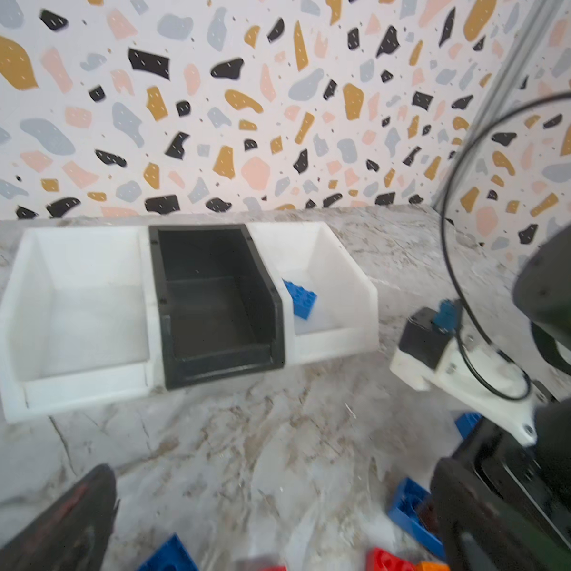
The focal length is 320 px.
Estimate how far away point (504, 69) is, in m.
0.64
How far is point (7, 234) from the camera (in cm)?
43.9
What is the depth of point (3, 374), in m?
0.25
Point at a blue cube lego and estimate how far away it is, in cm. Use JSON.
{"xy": [169, 552], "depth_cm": 22.1}
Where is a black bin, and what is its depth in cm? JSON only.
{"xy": [219, 302], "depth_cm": 42.0}
